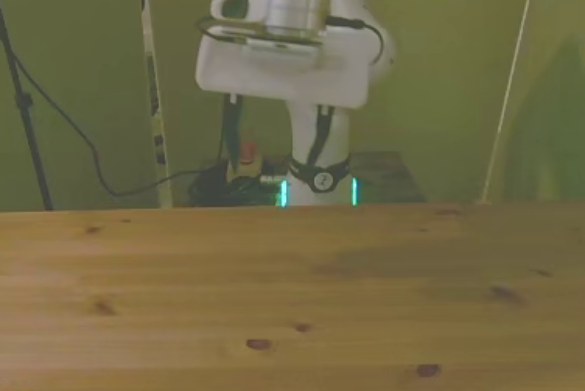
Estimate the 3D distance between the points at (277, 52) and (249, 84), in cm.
4.8
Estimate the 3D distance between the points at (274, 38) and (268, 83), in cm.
5.1
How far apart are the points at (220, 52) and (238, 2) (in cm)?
6.0
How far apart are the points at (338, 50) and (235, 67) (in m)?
0.117
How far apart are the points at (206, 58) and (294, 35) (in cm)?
10.5
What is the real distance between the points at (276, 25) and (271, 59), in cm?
4.5
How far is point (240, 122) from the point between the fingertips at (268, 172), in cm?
7.2
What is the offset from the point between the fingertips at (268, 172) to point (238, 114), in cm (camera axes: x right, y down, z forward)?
-3.7, -6.5, -3.1
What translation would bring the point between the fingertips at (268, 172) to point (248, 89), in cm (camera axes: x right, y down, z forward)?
-2.7, -8.9, -5.0
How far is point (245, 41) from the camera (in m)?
0.688
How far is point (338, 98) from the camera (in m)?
0.694
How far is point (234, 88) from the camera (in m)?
0.711
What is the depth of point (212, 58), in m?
0.702
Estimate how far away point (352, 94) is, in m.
0.689
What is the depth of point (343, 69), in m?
0.681
